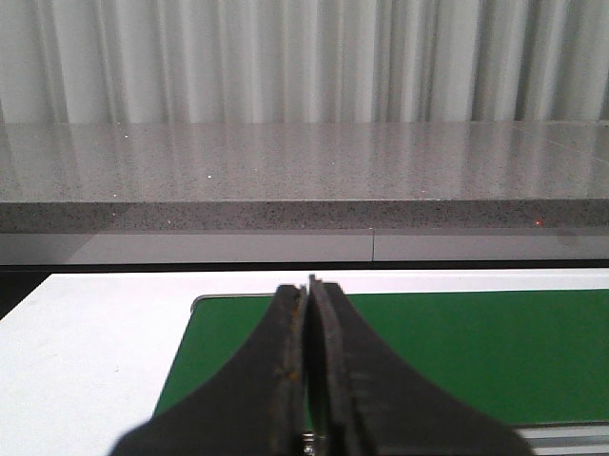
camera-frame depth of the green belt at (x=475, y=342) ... 0.344 m.
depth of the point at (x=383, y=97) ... 1.059 m.
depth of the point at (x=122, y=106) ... 1.074 m.
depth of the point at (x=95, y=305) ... 0.530 m.
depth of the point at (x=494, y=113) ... 1.071 m.
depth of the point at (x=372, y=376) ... 0.075 m.
